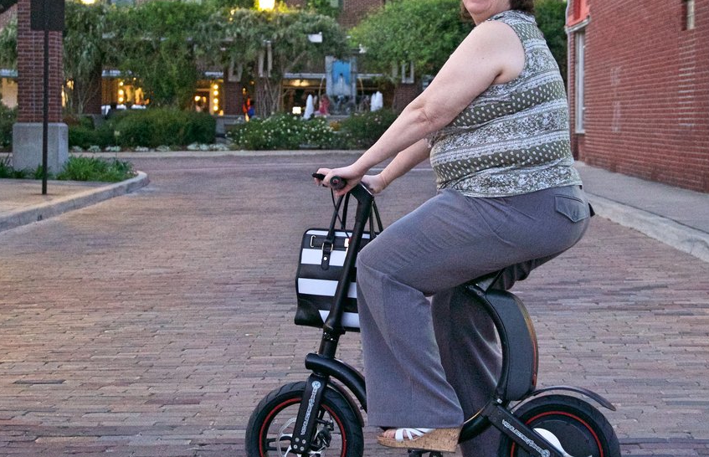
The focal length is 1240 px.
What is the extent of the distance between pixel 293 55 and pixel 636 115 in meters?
23.7

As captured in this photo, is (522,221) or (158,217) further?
(158,217)

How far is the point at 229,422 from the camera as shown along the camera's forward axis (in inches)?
218

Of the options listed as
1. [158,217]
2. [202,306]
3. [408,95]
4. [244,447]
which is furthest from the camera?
[408,95]

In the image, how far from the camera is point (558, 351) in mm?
7084

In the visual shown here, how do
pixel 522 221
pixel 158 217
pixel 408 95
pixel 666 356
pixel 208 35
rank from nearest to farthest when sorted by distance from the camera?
pixel 522 221
pixel 666 356
pixel 158 217
pixel 208 35
pixel 408 95

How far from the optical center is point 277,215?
1671 cm

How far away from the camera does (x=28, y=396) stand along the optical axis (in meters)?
6.09

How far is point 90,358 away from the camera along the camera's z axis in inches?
278

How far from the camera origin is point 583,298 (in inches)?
363

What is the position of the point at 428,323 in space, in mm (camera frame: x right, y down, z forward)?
(234, 301, 3928)

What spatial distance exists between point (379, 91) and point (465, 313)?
51936 mm

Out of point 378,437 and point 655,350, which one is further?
point 655,350

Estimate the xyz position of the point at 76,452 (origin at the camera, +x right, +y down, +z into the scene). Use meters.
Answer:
(-1.12, 0.90, 5.06)

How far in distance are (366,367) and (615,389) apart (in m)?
2.42

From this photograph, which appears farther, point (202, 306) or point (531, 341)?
point (202, 306)

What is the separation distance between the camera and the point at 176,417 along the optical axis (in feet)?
18.6

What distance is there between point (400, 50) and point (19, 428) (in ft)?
130

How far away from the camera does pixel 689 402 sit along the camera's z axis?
582 cm

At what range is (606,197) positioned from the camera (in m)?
17.0

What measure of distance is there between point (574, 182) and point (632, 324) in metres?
4.27

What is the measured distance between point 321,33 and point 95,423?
39.6 metres

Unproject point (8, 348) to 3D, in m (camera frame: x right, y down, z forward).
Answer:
(-2.03, 0.70, 7.34)
